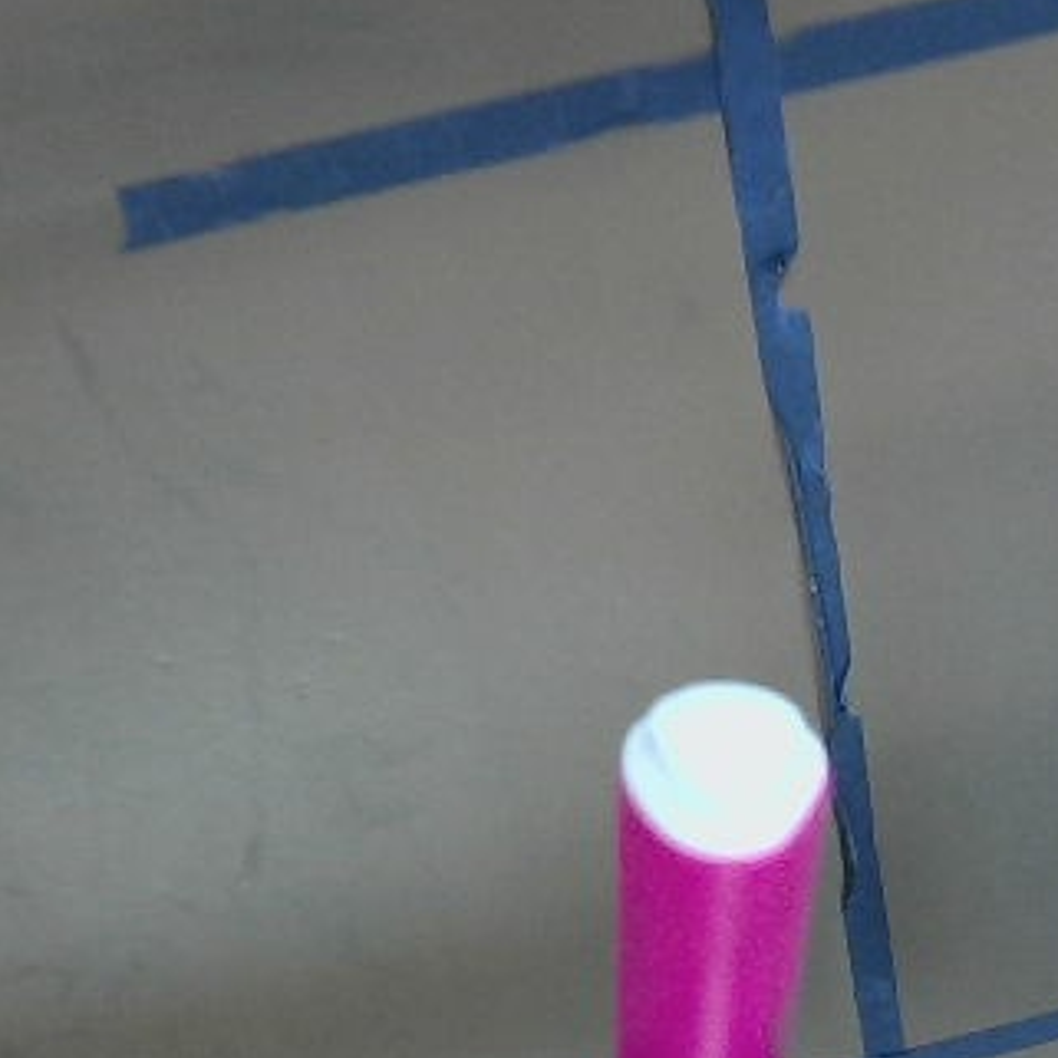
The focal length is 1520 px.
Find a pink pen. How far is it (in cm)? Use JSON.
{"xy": [723, 812], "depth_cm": 11.0}
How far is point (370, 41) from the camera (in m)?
0.238
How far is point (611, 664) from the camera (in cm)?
30.1
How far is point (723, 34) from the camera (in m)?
0.244
